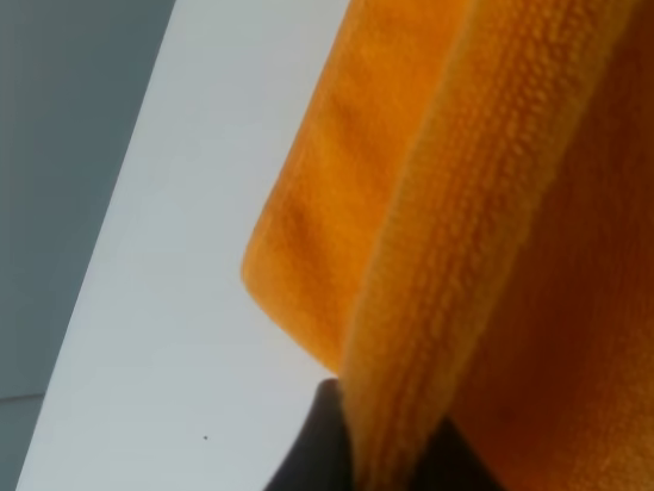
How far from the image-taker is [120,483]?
0.348 m

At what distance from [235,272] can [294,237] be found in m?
0.078

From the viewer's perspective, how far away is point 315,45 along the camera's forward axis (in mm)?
289

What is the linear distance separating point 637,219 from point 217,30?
22.4cm

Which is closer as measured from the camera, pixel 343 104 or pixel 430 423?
pixel 430 423

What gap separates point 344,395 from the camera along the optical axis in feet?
0.328

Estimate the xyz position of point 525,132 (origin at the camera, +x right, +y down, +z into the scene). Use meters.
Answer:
(0.025, -0.014, 0.090)

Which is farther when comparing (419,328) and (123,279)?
(123,279)

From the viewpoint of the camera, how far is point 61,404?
0.377m

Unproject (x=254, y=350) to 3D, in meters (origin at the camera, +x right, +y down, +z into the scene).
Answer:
(-0.030, 0.044, 0.301)

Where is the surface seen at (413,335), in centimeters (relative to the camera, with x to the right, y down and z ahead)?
(1.1, 1.2, 9.3)

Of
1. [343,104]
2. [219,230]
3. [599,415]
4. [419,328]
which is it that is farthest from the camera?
[219,230]

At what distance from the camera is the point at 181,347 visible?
0.327m

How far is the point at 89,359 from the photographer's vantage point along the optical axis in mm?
365

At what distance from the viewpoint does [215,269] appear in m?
0.317

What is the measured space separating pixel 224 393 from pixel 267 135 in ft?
0.365

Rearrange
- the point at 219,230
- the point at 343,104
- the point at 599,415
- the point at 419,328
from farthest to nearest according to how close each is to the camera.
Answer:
the point at 219,230, the point at 343,104, the point at 599,415, the point at 419,328

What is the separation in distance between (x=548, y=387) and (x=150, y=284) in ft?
0.749

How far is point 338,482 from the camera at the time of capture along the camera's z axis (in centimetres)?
8.9

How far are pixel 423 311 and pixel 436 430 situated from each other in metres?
0.018

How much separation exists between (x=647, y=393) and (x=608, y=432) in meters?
0.011

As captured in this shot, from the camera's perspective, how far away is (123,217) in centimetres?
35.4

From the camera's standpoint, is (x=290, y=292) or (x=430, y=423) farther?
(x=290, y=292)
